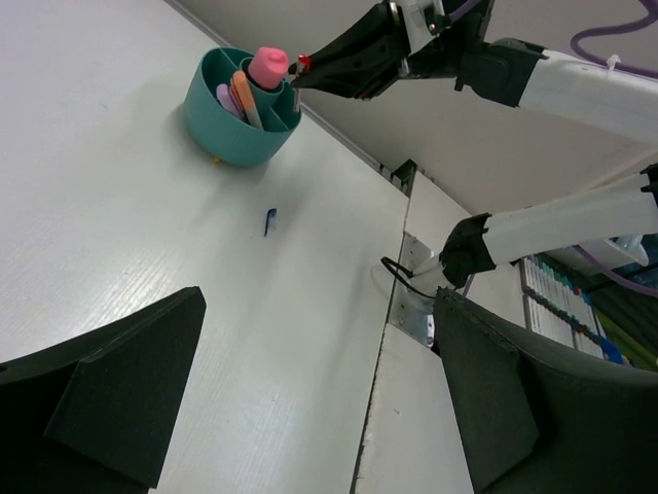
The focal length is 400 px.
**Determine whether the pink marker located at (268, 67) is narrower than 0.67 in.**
no

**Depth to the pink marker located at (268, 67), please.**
19 in

